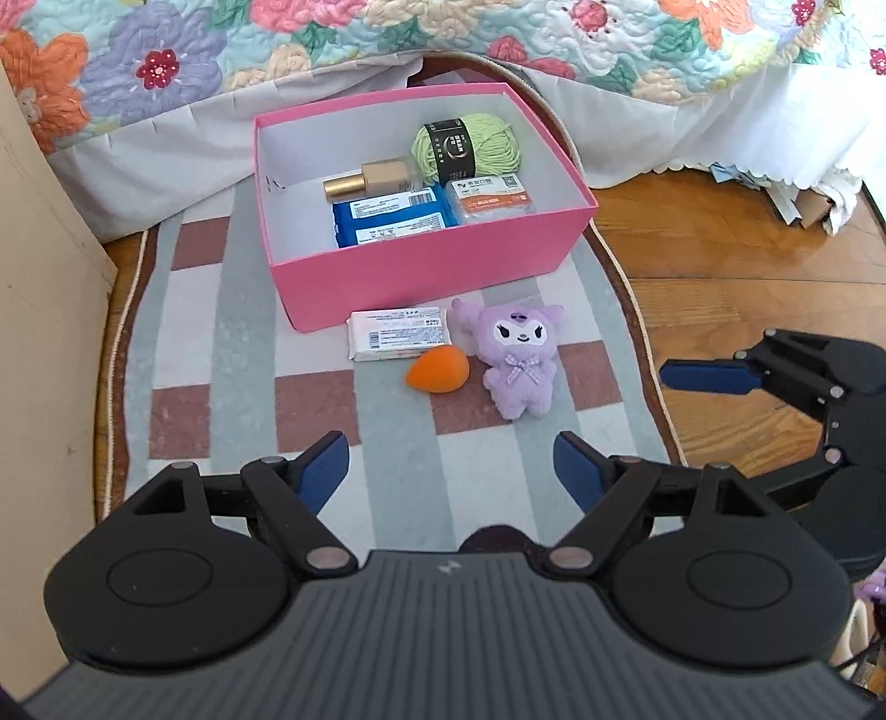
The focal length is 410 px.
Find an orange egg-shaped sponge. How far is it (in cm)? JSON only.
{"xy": [438, 371], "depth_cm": 34.3}
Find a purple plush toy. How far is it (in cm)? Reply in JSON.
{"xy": [518, 355], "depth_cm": 35.8}
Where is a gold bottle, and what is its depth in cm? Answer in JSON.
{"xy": [366, 180], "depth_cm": 42.3}
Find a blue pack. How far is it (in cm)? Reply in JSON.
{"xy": [388, 219], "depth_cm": 41.7}
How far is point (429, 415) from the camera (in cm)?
35.7
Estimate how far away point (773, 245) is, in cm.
58.1
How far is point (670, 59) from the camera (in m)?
0.329
